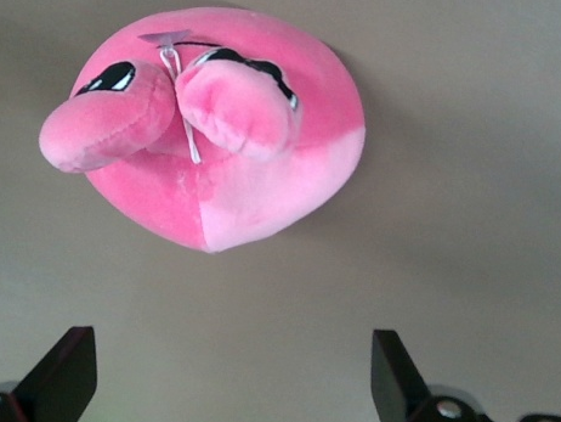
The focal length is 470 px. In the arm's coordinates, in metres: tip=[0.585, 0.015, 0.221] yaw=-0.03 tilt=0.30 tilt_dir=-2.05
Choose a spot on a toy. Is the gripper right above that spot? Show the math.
Toy: at (214, 119)
Where the gripper would land: (273, 207)
Error right in the image ≈ -0.015 m
Error up in the image ≈ 0.067 m
Image right, in the arm's axes = (cos(yaw), sin(yaw)) = (cos(-0.03), sin(-0.03)) = (1.000, -0.030)
Image up, in the arm's axes = (-sin(yaw), cos(yaw)) = (0.030, 1.000)
Move = error right × image right + error up × image up = -0.015 × (1.000, -0.030) + 0.067 × (0.030, 1.000) = (-0.013, 0.067) m
Goal = tip + move = (0.585, 0.015) + (-0.013, 0.067) = (0.572, 0.082) m
Length of the move = √((-0.013)² + 0.067²) = 0.068 m
Lined up (within 0.02 m)? 0.068 ≥ 0.02, so no
